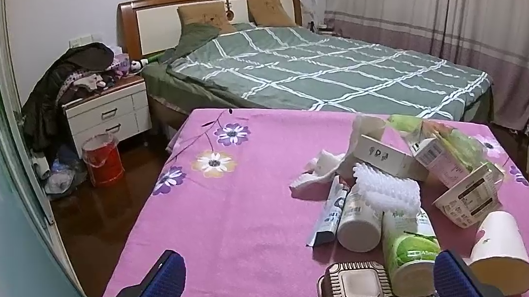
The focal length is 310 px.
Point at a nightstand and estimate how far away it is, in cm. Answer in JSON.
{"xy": [119, 111], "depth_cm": 168.0}
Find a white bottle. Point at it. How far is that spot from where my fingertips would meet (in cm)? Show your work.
Where the fingertips would meet: pixel (304, 250), depth ≈ 13.1 cm
White bottle: pixel (356, 234), depth ≈ 31.4 cm
Forward = object depth - fingertip depth = 31.4 - 13.1 = 18.3 cm
Right of the fingertips ≈ 5.5 cm
Down from the fingertips ≈ 3.2 cm
Distance = √(forward² + right² + down²) = √(18.3² + 5.5² + 3.2²) = 19.4 cm
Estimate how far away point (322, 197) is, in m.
0.407
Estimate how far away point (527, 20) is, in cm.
208.1
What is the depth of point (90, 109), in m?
1.500
